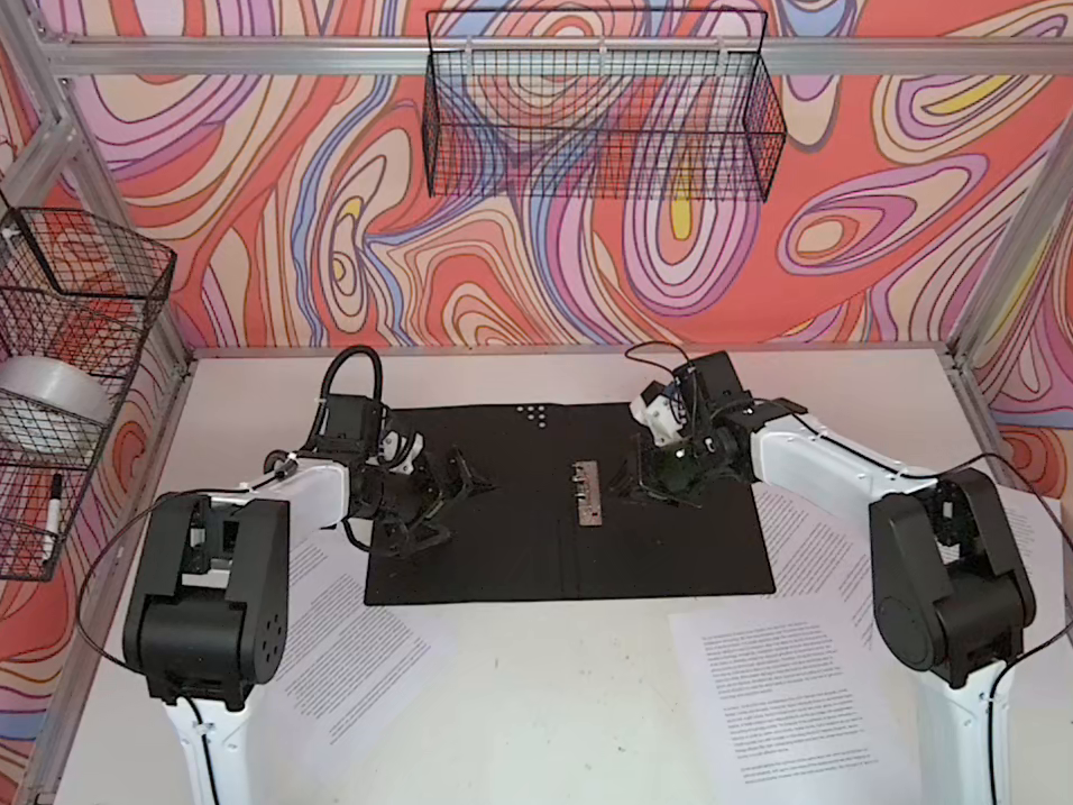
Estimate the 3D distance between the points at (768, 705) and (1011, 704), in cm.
31.9
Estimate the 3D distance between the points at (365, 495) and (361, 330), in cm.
49.1
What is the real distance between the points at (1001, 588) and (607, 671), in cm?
44.5
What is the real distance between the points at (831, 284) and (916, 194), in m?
0.166
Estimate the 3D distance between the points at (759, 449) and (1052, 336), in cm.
59.9
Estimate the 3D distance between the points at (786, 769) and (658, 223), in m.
0.695
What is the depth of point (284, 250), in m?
1.145
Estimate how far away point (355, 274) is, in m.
1.173
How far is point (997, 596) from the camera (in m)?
0.583
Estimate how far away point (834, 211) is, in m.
1.116
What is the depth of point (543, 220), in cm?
112.0
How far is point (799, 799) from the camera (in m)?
0.859
